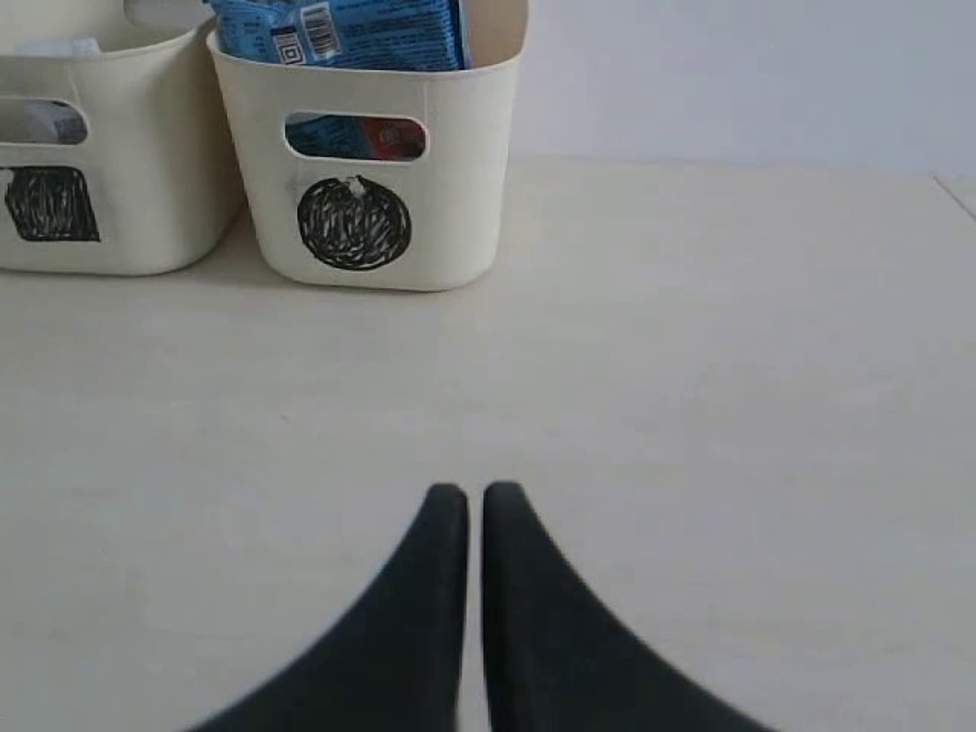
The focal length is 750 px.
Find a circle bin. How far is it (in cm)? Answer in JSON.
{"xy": [438, 199], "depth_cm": 43.0}
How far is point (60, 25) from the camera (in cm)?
57.3
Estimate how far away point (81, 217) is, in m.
0.449
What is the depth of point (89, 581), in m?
0.303
